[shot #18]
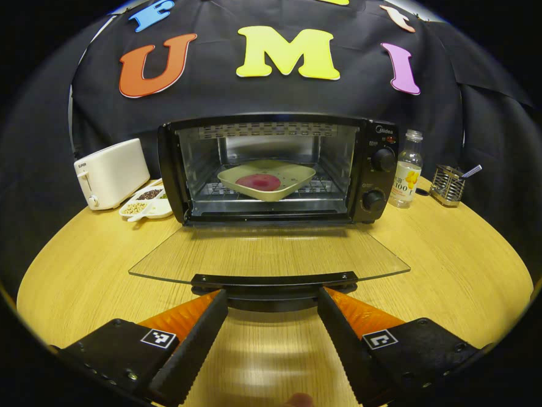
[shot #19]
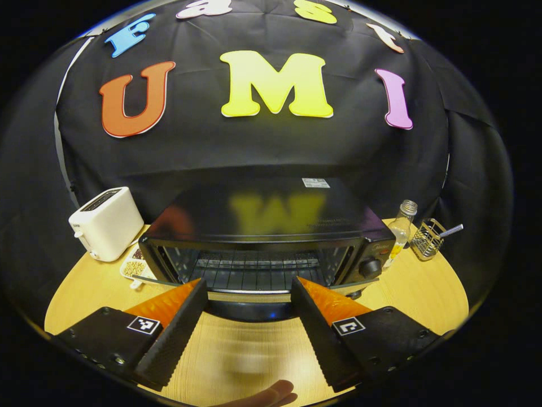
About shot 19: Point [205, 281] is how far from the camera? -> Roughly 5.3 inches from the viewpoint.
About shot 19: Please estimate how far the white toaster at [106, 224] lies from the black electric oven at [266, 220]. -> Somewhere around 16.0 inches.
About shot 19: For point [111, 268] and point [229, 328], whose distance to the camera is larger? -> It would be point [111, 268].
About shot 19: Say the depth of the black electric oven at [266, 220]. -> 8.3 inches or so.
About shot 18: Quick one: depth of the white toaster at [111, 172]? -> It's 13.6 inches away.
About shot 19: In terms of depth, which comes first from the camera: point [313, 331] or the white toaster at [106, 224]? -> I'd say point [313, 331].
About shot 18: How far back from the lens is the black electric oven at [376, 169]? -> The camera is 9.1 inches from the black electric oven at [376, 169].
